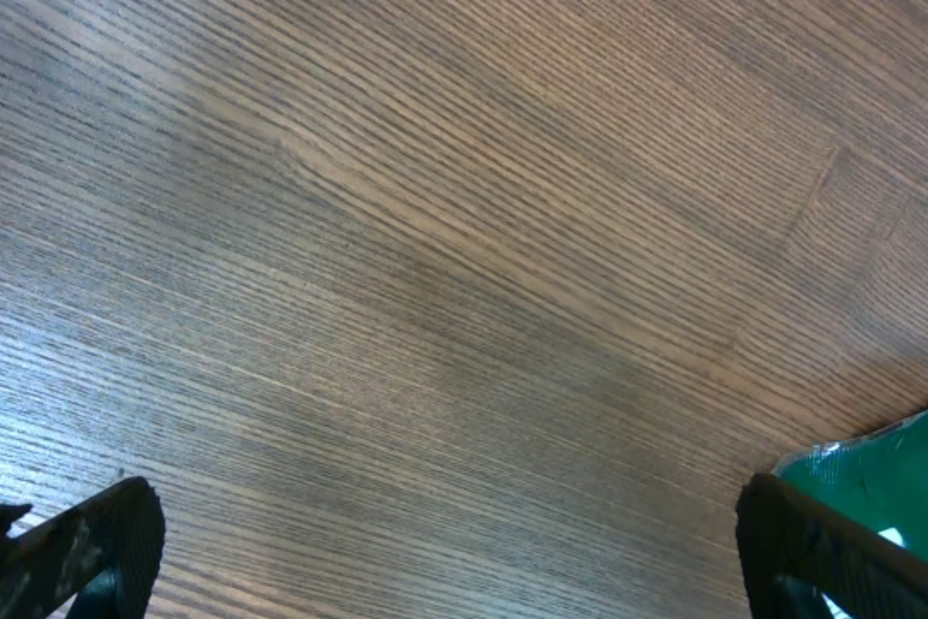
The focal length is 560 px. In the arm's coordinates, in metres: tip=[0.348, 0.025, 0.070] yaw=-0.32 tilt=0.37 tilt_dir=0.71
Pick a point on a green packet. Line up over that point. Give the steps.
Green packet: at (908, 478)
Going straight down, the gripper lands at: (400, 379)
Offset right in the image ≈ 0.196 m
Offset up in the image ≈ -0.047 m
Image right, in the arm's axes = (cos(yaw), sin(yaw)) = (cos(-0.32), sin(-0.32)) = (0.949, -0.315)
Image up, in the arm's axes = (-sin(yaw), cos(yaw)) = (0.315, 0.949)
Move = offset right * image right + offset up * image up = 0.196 * (0.949, -0.315) + (-0.047) * (0.315, 0.949) = (0.171, -0.106) m
Target = tip + move = (0.348, 0.025) + (0.171, -0.106) = (0.519, -0.081) m
Length of the move = sqrt(0.171^2 + (-0.106)^2) = 0.201 m
Lined up before moving (within 0.02 m)? 0.201 >= 0.02, so no
